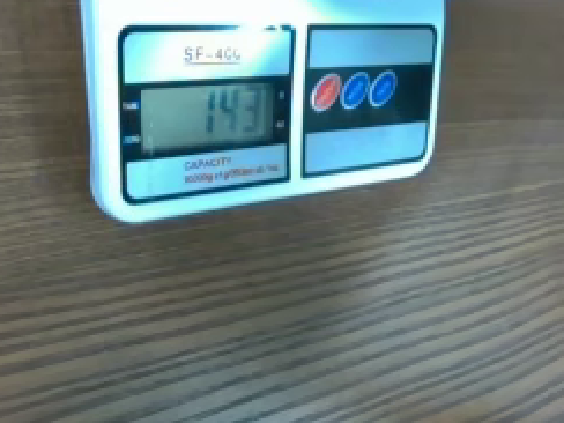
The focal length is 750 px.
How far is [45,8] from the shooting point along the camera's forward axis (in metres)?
0.23

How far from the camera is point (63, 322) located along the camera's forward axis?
24.3 cm

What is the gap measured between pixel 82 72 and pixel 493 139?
0.21 m

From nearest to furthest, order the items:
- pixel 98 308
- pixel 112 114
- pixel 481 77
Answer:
pixel 112 114
pixel 98 308
pixel 481 77

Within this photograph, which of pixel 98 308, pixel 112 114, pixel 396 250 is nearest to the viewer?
pixel 112 114

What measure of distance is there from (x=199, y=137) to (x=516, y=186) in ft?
0.65

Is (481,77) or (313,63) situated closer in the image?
(313,63)

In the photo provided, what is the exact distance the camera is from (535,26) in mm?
377

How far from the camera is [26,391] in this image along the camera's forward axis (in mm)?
238

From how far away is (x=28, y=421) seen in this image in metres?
0.24

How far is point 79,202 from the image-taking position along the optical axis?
0.24 metres

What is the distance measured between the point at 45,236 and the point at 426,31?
168 millimetres

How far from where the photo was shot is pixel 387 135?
0.987 feet

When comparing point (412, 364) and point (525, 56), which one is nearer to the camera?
point (412, 364)

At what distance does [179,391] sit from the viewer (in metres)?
0.27

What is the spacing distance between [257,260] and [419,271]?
0.09 metres

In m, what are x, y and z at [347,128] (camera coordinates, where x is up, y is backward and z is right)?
(0.031, -0.288, 0.025)

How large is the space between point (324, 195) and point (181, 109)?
0.280 ft

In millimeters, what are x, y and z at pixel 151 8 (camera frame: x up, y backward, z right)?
(61, -227, -40)

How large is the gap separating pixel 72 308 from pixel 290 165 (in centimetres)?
9.2

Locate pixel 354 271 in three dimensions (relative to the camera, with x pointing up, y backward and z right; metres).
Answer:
(-0.026, -0.320, 0.031)

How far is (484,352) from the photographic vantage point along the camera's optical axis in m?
0.38
